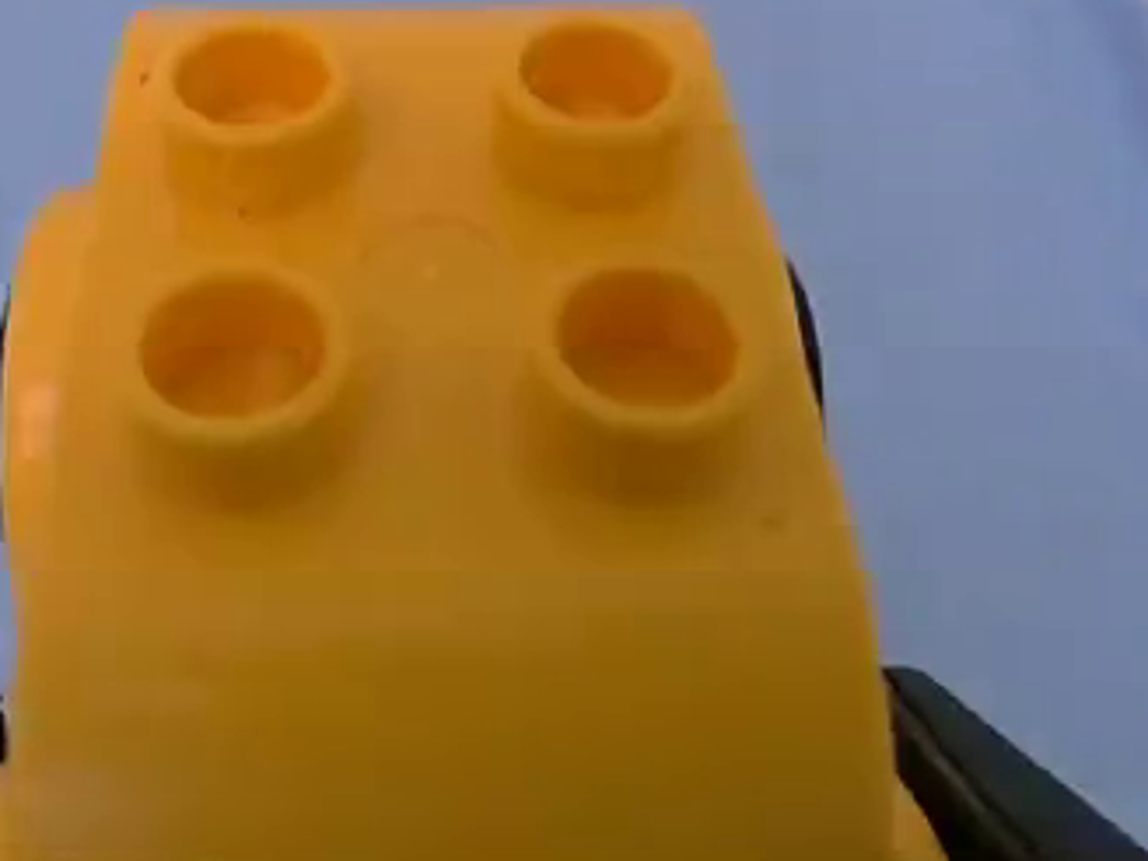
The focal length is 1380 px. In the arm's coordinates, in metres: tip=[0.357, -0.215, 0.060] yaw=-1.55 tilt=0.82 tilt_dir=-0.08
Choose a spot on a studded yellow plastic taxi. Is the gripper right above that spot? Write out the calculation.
Studded yellow plastic taxi: at (435, 796)
Spot straight below the gripper: (444, 753)
Offset right in the image ≈ -0.004 m
Offset up in the image ≈ -0.002 m
Image right, in the arm's axes = (cos(yaw), sin(yaw)) = (cos(-1.55), sin(-1.55)) = (0.021, -1.000)
Image up, in the arm's axes = (-sin(yaw), cos(yaw)) = (1.000, 0.021)
Move = offset right · image right + offset up · image up = -0.004 · (0.021, -1.000) + (-0.002) · (1.000, 0.021) = (-0.002, 0.004) m
New position = tip + move = (0.357, -0.215) + (-0.002, 0.004) = (0.355, -0.211) m
Distance to move = √((-0.002)² + 0.004²) = 0.004 m
Lined up (within 0.02 m)? 0.004 < 0.02, so yes
